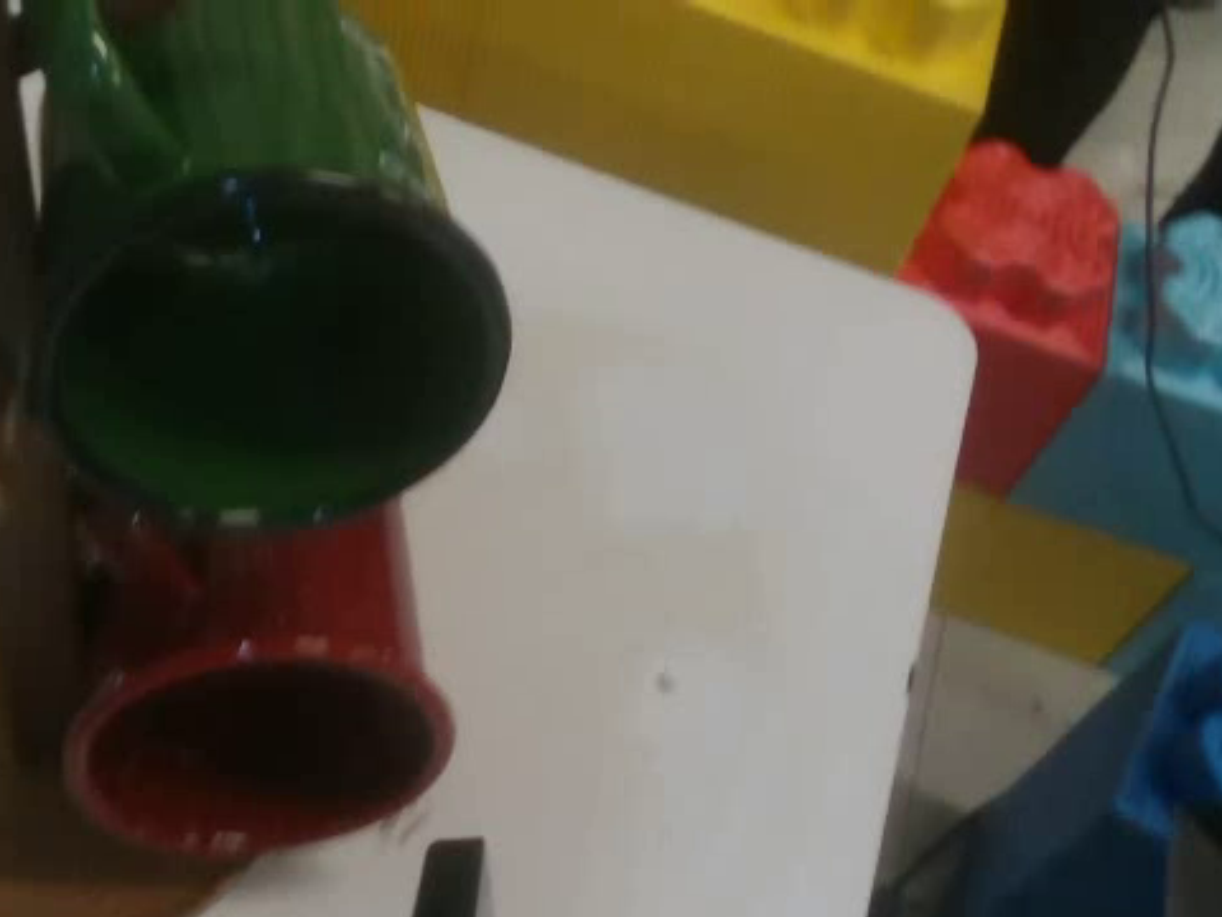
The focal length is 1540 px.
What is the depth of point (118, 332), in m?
0.319
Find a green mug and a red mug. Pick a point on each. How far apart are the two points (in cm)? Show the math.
Green mug: at (273, 337), depth ≈ 34.4 cm
Red mug: at (263, 714), depth ≈ 46.0 cm
Difference across the image ≈ 9.5 cm
Depth difference = 46.0 - 34.4 = 11.6 cm
Total distance = sqrt(difference across the image^2 + depth difference^2) = sqrt(9.5^2 + 11.6^2) = 15.0 cm
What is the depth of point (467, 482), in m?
0.564
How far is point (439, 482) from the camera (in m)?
0.562
